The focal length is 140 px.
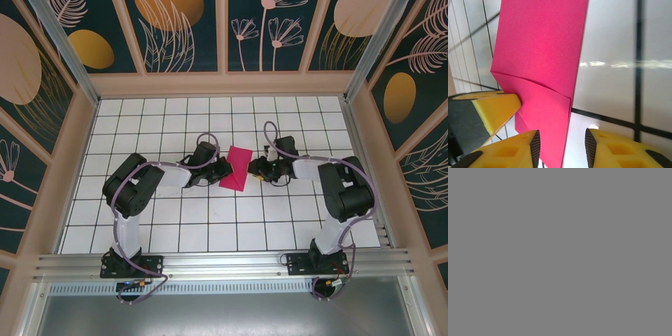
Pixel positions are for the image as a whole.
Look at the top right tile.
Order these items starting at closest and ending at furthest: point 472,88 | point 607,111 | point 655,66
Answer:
1. point 655,66
2. point 607,111
3. point 472,88

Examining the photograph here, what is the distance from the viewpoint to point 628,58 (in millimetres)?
72

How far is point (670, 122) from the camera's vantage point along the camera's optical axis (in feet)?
0.212

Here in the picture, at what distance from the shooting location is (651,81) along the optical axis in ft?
0.219

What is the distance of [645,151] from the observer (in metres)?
0.062

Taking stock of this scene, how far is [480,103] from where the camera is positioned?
0.388 ft

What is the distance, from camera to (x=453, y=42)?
1.342 feet

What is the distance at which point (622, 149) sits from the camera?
0.234 ft

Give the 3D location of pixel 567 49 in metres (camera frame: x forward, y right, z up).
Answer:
(0.101, 0.006, 0.026)

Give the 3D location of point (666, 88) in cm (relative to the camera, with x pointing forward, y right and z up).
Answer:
(6.3, 4.9, -0.1)

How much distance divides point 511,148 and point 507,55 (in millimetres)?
117

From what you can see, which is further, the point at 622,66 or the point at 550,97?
the point at 550,97

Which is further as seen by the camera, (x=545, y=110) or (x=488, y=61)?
(x=488, y=61)

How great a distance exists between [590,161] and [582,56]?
0.067 m

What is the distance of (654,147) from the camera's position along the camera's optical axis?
7.2cm

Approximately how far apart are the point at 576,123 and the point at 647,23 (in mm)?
79

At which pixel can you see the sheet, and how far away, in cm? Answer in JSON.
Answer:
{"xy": [539, 52], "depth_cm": 12.4}
